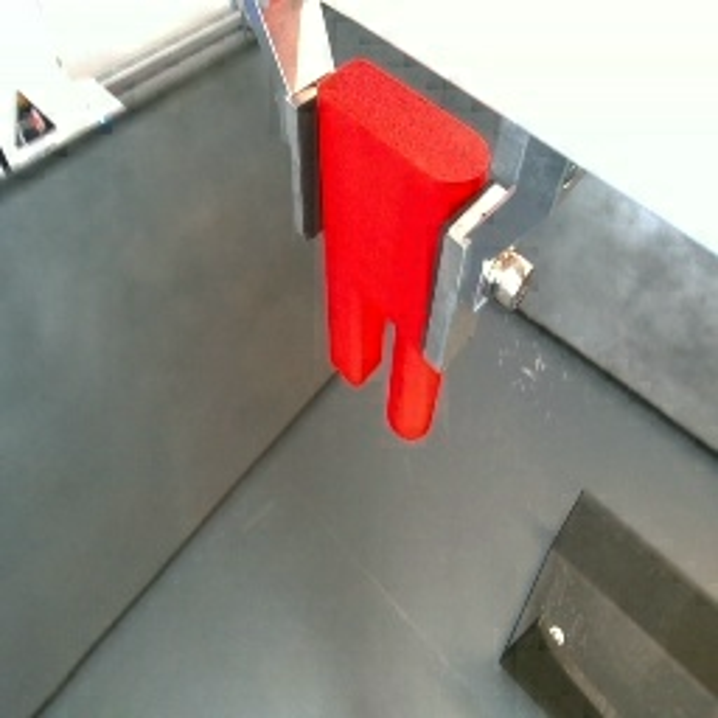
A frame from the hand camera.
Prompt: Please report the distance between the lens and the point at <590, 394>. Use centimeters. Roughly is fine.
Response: It's roughly 40 centimeters from the lens.

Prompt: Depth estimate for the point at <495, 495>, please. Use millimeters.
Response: I'd estimate 355 millimeters.

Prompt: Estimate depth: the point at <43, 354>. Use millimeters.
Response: Maybe 276 millimeters.

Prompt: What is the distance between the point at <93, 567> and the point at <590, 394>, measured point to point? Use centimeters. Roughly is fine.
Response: Around 42 centimeters, point to point.

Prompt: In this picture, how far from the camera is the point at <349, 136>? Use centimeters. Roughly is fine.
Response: Looks like 12 centimeters.

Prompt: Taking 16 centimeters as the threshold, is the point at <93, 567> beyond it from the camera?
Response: Yes.

